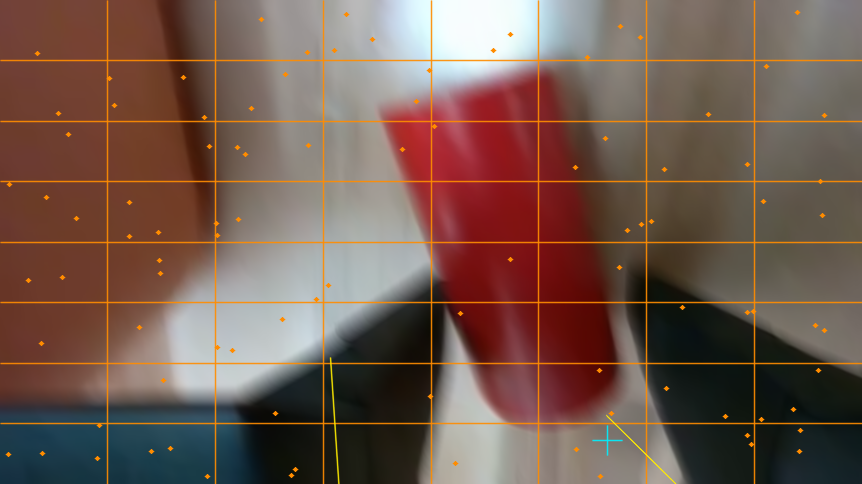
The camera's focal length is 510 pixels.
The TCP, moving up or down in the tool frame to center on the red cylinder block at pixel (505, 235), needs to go 2 centimeters up.
